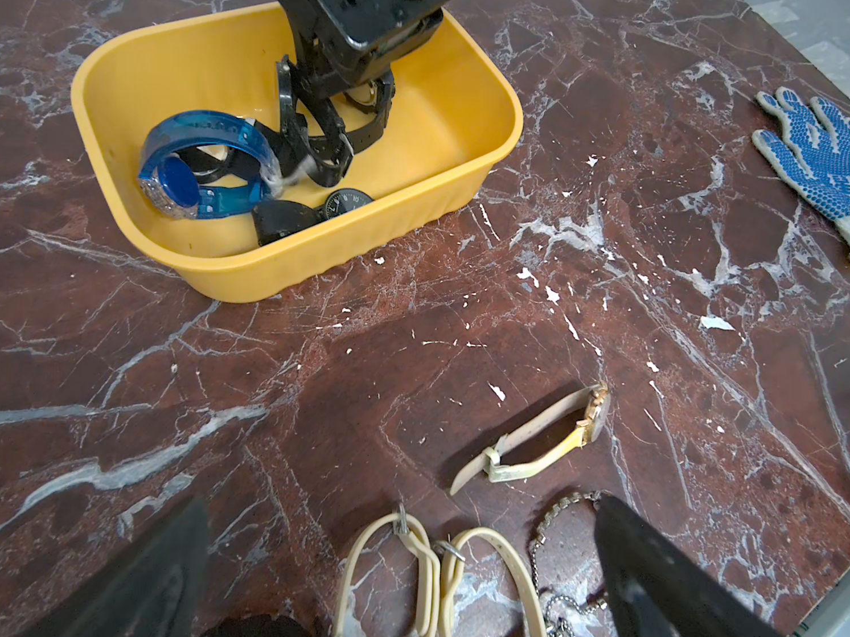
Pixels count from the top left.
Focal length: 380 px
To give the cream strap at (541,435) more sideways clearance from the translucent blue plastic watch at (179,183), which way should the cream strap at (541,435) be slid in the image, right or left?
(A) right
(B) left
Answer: (A)
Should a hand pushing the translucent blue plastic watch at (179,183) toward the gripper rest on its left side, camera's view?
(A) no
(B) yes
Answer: (B)
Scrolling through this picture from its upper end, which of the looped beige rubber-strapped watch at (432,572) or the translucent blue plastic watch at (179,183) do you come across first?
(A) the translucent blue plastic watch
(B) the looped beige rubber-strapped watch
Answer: (A)
